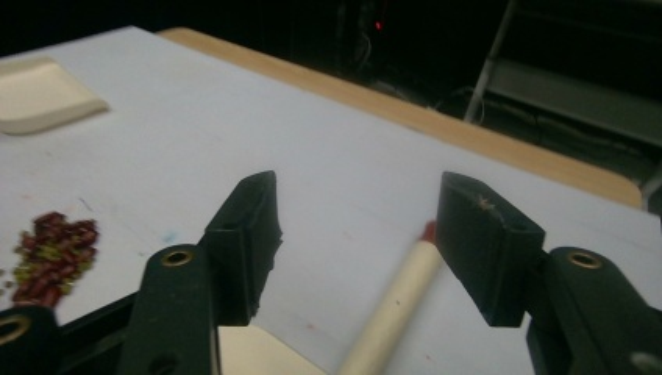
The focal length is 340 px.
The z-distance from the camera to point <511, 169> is 0.35 metres.
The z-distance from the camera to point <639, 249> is 0.28 metres.
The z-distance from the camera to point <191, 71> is 0.49 metres.
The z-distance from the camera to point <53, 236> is 0.25 metres.
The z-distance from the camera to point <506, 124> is 1.61 metres.
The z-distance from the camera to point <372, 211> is 0.30 metres.
